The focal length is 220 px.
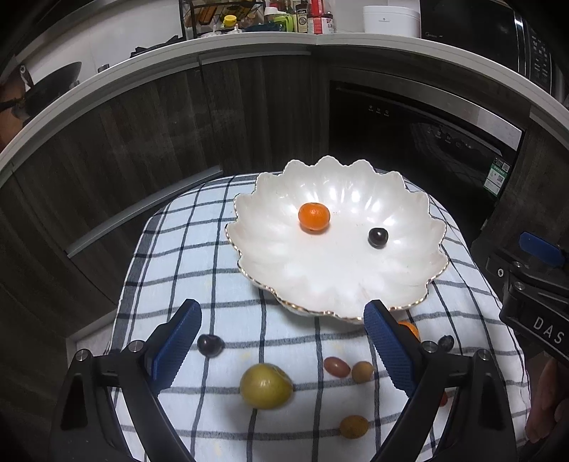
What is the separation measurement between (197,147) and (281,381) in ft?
1.941

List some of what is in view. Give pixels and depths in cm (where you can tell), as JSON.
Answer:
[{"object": "cloth", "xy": [184, 249], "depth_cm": 32.2}, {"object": "white scalloped bowl", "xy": [284, 263], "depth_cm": 28.9}, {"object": "mandarin", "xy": [313, 216], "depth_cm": 30.3}, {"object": "countertop", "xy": [248, 43]}, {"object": "dark cherry", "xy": [377, 236], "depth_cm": 28.5}, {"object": "yellow-green plum", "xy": [265, 385], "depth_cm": 15.6}]

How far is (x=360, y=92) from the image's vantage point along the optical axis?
503 mm

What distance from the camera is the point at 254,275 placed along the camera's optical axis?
220 mm

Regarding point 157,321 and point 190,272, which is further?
point 190,272

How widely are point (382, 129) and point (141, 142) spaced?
0.660 metres

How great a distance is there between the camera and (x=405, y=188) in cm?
30.0

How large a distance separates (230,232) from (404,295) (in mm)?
213

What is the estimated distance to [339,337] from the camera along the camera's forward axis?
0.222 metres

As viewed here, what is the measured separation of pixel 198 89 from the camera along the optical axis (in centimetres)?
43.0

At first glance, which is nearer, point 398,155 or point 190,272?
point 190,272

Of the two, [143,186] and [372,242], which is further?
[143,186]

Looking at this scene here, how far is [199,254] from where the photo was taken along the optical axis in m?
0.314

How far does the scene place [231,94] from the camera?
489 millimetres

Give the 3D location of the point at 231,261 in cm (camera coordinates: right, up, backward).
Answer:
(-7.1, -2.8, -30.5)

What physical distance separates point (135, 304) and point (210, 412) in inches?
7.18

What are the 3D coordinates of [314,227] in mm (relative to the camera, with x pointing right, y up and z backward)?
(48, 20, -310)

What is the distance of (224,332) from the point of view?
233 millimetres
